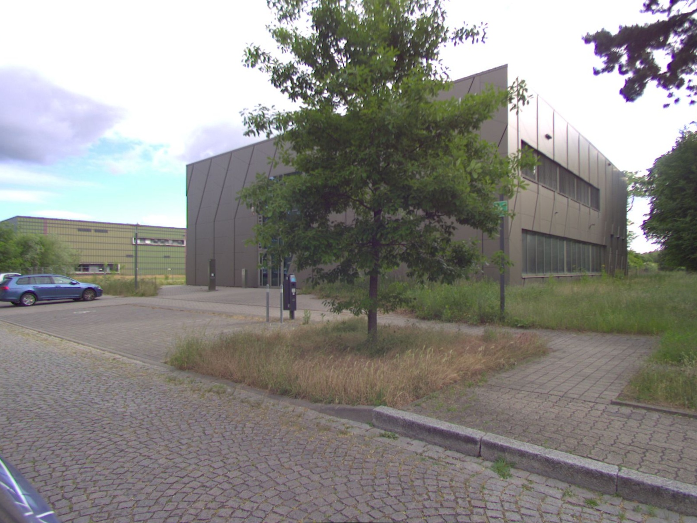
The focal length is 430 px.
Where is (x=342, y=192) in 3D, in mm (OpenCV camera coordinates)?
(-109, -1233, 8004)

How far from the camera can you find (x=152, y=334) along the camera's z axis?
11200 mm

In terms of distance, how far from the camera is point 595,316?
425 inches

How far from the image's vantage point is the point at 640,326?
935 cm

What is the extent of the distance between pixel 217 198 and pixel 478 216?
97.5ft

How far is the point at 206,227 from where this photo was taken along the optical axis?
34.5 m

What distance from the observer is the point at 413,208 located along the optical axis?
258 inches

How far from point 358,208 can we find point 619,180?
125 ft

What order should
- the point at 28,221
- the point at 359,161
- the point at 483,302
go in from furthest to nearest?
1. the point at 28,221
2. the point at 483,302
3. the point at 359,161

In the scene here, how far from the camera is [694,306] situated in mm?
12247

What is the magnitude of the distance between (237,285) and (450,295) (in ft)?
70.6

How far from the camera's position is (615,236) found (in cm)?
3624

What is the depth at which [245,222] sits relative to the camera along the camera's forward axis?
31.2 meters

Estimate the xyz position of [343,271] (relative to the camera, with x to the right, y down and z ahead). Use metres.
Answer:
(-0.08, 0.16, 7.33)

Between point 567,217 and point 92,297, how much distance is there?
26900mm

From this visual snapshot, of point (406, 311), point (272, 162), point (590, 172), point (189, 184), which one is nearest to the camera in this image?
point (272, 162)

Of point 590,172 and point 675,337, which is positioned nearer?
point 675,337

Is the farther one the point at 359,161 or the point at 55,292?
the point at 55,292

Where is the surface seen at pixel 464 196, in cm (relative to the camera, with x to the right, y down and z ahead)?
(155, -84, 577)

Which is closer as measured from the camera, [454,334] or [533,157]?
[533,157]

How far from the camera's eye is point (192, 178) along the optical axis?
36.2 metres

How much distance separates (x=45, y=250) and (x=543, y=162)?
7091 centimetres

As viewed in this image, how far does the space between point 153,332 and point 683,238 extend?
4934cm
